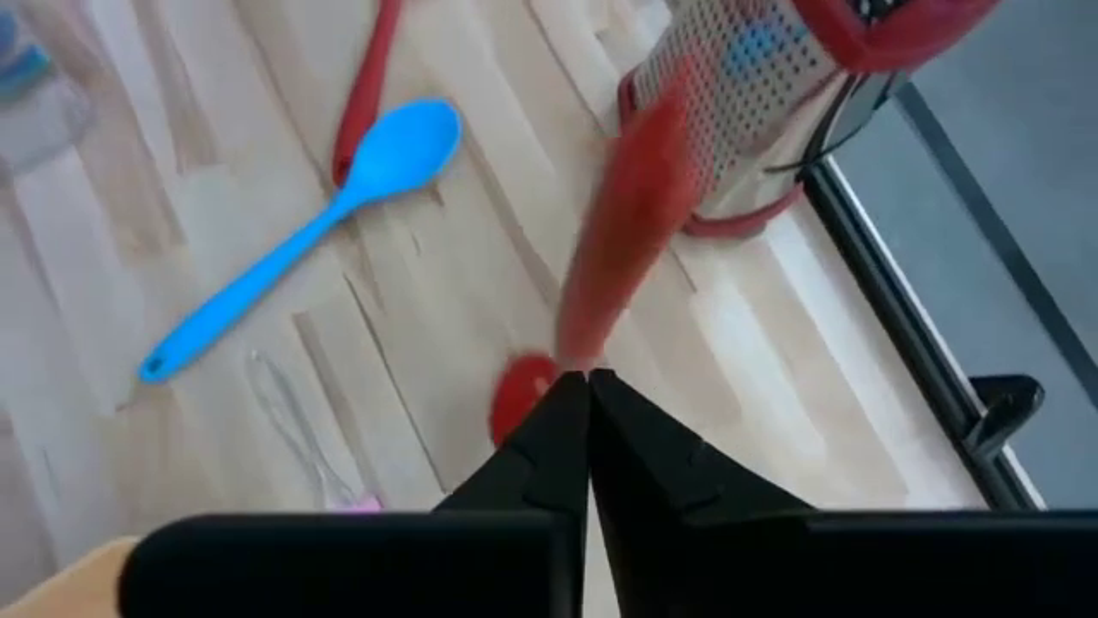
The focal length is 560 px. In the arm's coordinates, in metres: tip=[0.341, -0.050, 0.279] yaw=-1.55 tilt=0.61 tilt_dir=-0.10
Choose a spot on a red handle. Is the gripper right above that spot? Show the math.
Red handle: at (361, 114)
Spot straight below the gripper: (528, 438)
Offset right in the picture ≈ -0.127 m
Offset up in the picture ≈ 0.233 m
Picture right, in the arm's axes = (cos(yaw), sin(yaw)) = (cos(-1.55), sin(-1.55)) = (0.021, -1.000)
Picture up, in the arm's axes = (-sin(yaw), cos(yaw)) = (1.000, 0.021)
Move = offset right × picture right + offset up × picture up = -0.127 × (0.021, -1.000) + 0.233 × (1.000, 0.021) = (0.230, 0.132) m
New position = tip + move = (0.341, -0.050) + (0.230, 0.132) = (0.571, 0.082) m
Distance to move = √(0.230² + 0.132²) = 0.265 m
Lined up (within 0.02 m)? 0.265 ≥ 0.02, so no
